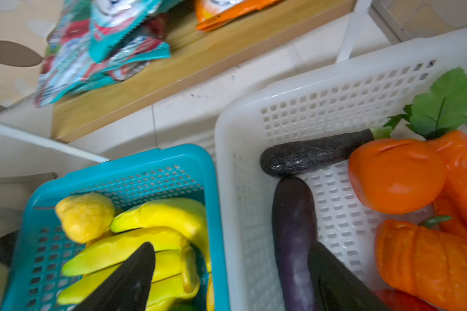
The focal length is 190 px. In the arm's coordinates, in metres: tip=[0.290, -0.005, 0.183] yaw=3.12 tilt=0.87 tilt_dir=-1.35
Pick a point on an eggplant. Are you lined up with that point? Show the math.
Eggplant: pixel (293, 158)
Going straight down, the gripper lands at: (256, 238)
Gap right in the picture ~ 0.044 m
Gap up in the picture ~ 0.081 m
Picture right, in the arm's axes = (cos(yaw), sin(yaw)) = (cos(3.12), sin(3.12)) = (-1.000, 0.022)
Picture up, in the arm's axes = (-sin(yaw), cos(yaw)) = (-0.022, -1.000)
Move = gap right * picture right + gap up * picture up = 0.044 * (-1.000, 0.022) + 0.081 * (-0.022, -1.000) = (-0.046, -0.080) m
Goal = tip + move = (0.290, -0.005) + (-0.046, -0.080) = (0.244, -0.085) m
Length of the move = sqrt((-0.046)**2 + (-0.080)**2) = 0.092 m
Lined up (within 0.02 m)? 0.092 >= 0.02, so no
